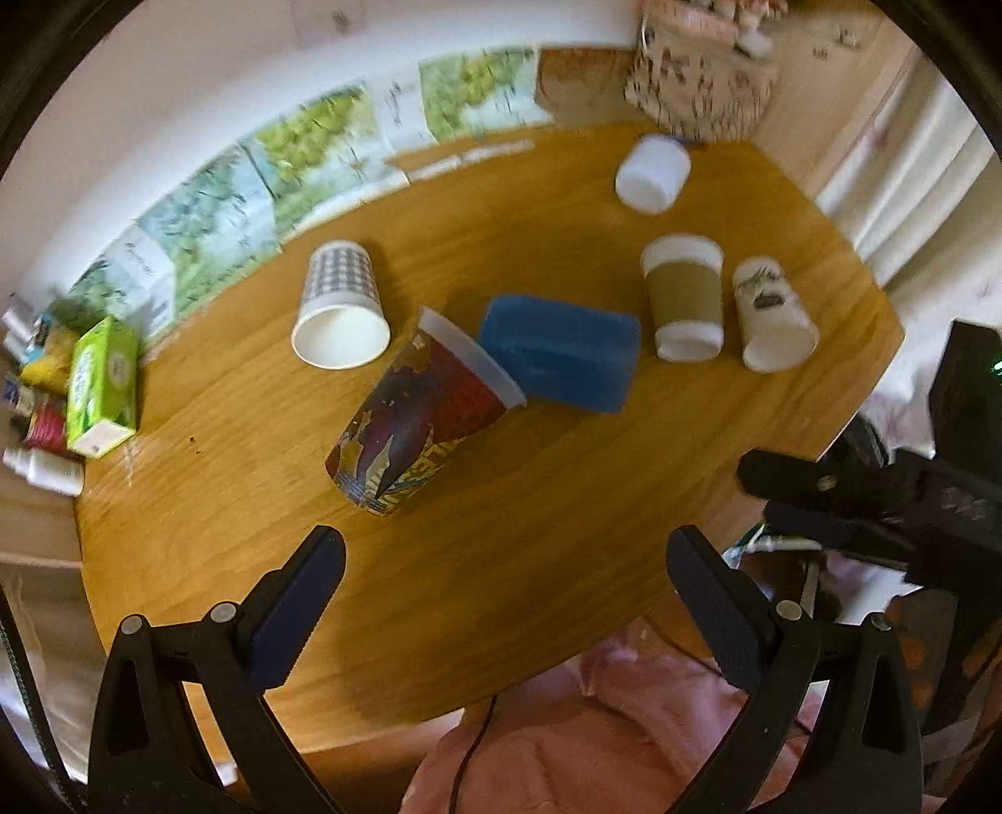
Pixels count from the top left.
If the image were mirrored left-to-right, which side would the checkered paper cup at <342, 329> be on relative to the white cup at <652, 176>, left or right?
Answer: right
If a person has spotted the white cup at <652, 176>, is looking leftward in the picture the right advice for finding the checkered paper cup at <342, 329>?
Answer: yes
Taking the top-left corner as the origin, which would have the minimum y pixel coordinate, the white cup at <652, 176> or the checkered paper cup at <342, 329>?
Answer: the white cup
